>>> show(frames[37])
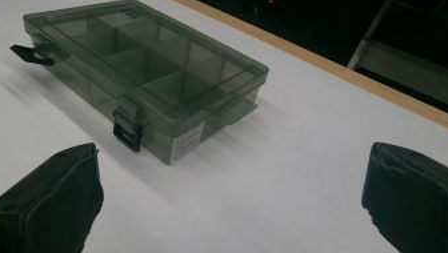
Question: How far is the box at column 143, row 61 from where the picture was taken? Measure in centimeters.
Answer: That's 27.3 cm.

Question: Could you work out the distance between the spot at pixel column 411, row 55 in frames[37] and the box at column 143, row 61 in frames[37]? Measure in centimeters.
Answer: Approximately 163.6 cm.

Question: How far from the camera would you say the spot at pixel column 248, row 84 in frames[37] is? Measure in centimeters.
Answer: It's about 26.2 cm away.

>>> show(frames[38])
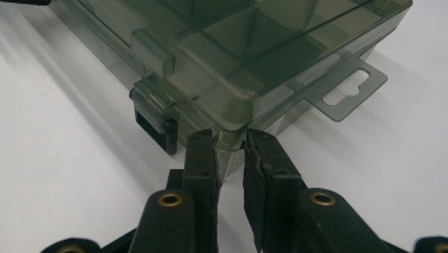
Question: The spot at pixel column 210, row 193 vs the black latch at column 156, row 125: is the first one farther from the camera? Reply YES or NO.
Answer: NO

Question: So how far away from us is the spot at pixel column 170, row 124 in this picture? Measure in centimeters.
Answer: Roughly 10.0 cm from the viewpoint.

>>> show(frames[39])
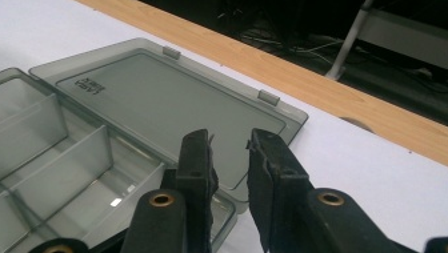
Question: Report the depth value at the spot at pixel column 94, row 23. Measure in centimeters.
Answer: Close to 35.4 cm.

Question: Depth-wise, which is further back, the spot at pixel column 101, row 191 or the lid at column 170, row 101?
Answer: The lid at column 170, row 101 is deeper.

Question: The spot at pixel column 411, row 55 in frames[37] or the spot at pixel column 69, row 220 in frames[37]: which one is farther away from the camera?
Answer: Farther: the spot at pixel column 411, row 55 in frames[37]

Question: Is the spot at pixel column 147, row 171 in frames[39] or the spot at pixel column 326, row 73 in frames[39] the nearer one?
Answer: The spot at pixel column 147, row 171 in frames[39] is in front.

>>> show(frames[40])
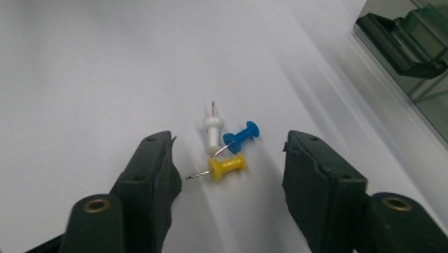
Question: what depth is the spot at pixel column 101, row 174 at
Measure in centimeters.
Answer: Depth: 10.9 cm.

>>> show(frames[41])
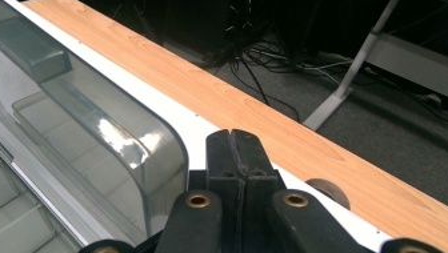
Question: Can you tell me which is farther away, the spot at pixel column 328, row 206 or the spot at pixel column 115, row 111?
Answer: The spot at pixel column 328, row 206 is farther.

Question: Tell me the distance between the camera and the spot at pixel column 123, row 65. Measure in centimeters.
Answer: Around 38.6 cm.

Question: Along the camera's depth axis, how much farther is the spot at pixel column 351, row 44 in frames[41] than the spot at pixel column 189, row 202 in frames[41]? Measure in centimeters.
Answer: The spot at pixel column 351, row 44 in frames[41] is farther by 172.3 cm.

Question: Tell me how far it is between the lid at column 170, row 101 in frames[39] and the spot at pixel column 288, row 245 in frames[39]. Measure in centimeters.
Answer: 20.2 cm or so.

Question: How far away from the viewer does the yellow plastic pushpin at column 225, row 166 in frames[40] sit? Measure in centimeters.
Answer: That's 10.7 cm.

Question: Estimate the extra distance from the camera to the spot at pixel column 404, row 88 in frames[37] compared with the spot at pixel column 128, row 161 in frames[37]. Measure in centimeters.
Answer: Roughly 148.7 cm.

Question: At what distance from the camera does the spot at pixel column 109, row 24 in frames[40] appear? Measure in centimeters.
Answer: It's 15.1 cm away.

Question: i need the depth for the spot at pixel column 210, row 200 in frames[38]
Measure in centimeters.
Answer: 7.2 cm.

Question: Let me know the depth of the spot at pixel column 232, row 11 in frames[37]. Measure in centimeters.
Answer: Depth: 158.1 cm.

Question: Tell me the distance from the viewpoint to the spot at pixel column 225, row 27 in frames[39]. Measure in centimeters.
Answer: About 161.8 cm from the camera.

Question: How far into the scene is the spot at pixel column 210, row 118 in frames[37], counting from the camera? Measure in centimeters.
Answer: The depth is 23.7 cm.

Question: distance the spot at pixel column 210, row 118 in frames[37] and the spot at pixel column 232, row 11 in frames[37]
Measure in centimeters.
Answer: They're about 147.8 cm apart.

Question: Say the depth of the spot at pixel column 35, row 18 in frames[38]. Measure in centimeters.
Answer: Roughly 18.8 cm.

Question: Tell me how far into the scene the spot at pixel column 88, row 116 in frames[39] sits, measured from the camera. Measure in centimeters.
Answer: About 18.2 cm from the camera.

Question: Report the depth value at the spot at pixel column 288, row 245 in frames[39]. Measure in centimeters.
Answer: It's 7.7 cm away.

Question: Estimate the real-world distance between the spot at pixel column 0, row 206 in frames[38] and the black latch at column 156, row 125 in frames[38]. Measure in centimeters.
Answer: That's roughly 7.8 cm.

